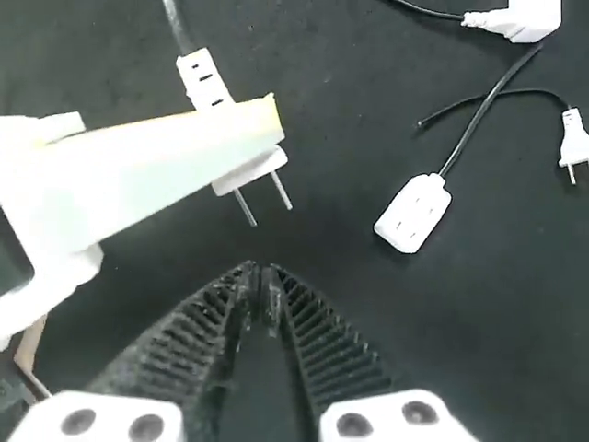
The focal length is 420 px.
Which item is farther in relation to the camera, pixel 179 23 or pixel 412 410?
pixel 179 23

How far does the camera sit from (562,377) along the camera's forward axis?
0.316 metres

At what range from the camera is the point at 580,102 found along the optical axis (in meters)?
0.311

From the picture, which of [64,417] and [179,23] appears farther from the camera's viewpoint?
[179,23]

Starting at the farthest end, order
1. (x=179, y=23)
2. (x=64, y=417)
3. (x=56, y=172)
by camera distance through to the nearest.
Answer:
1. (x=179, y=23)
2. (x=56, y=172)
3. (x=64, y=417)

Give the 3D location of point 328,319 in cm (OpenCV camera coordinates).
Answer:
(0.9, 2.5, 10.1)

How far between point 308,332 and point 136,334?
22.4 cm

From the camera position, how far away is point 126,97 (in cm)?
28.0

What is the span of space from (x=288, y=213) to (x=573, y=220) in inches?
8.42

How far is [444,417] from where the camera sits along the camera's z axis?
0.236 ft

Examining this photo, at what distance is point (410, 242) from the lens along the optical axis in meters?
0.282

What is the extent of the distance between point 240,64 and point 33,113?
139 mm

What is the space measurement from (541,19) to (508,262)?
17.0 cm

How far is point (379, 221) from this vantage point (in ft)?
0.925

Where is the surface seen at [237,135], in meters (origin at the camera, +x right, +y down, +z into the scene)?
(-0.013, -0.020, 0.106)

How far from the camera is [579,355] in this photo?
1.040 ft

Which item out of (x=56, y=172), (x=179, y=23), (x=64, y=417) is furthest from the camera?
(x=179, y=23)

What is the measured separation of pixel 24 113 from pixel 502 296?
35.5 centimetres

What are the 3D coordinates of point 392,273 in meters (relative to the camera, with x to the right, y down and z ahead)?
(0.074, 0.042, 0.301)

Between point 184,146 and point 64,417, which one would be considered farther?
point 184,146

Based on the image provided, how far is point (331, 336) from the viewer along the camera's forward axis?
0.095 m

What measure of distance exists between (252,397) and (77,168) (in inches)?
9.80

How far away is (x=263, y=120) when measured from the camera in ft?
0.369
